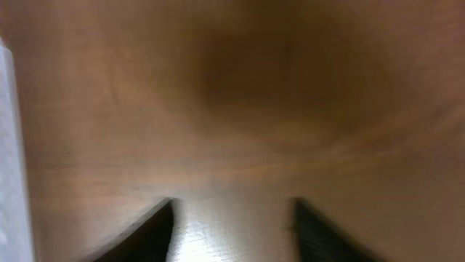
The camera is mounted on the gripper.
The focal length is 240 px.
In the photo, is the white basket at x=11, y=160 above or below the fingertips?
The white basket at x=11, y=160 appears above the fingertips in the photo.
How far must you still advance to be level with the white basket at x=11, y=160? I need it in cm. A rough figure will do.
It's 7 centimetres.
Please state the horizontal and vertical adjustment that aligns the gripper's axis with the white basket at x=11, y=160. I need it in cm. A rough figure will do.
Move 16 centimetres to the left and 2 centimetres down.
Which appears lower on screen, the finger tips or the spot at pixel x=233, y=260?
The spot at pixel x=233, y=260 is lower in the picture.
